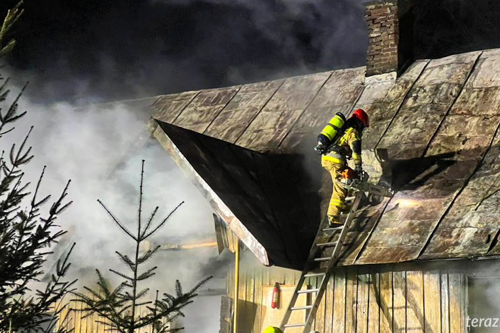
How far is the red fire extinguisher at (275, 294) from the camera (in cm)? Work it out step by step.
Edge pixels: (276, 282), (274, 309)
Physical size: about 34.7 cm
Size in pixels = sqrt((276 - 274)^2 + (309 - 282)^2) = 27 px
Focal length: about 1550 px
Depth = focal length * physical size / size in pixels = 1550 * 34.7 / 27 = 1992.0 cm
